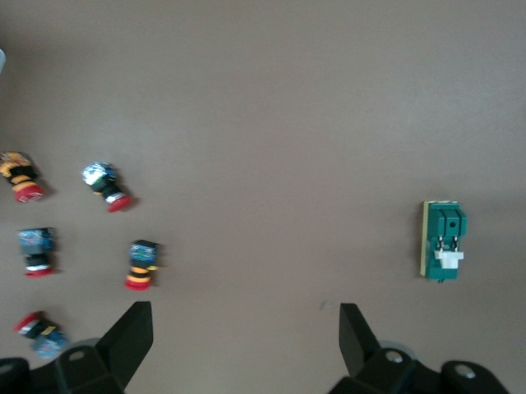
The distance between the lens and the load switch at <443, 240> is 48 cm.
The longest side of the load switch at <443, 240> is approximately 12 cm.
